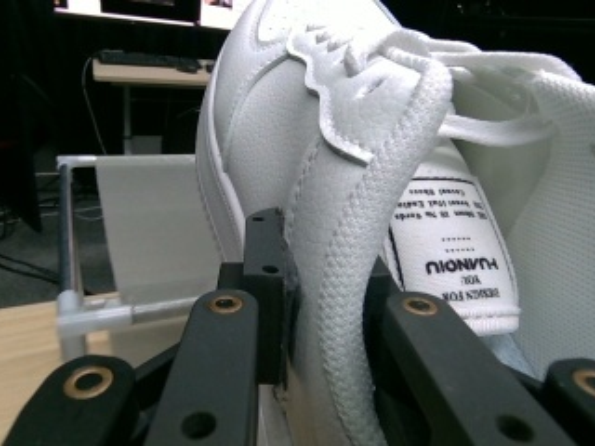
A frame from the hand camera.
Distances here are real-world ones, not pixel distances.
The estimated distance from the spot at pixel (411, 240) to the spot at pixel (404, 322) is 4.0 cm.
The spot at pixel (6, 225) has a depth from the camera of 167.1 cm.
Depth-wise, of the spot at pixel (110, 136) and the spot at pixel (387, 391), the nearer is the spot at pixel (387, 391).
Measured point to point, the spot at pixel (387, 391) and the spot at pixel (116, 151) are 217.2 cm apart.
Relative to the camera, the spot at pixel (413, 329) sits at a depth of 6.7 cm.
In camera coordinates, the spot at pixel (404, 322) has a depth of 6.9 cm.
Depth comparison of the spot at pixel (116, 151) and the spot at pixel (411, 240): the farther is the spot at pixel (116, 151).
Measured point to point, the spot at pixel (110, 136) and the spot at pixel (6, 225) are 63.2 cm apart.
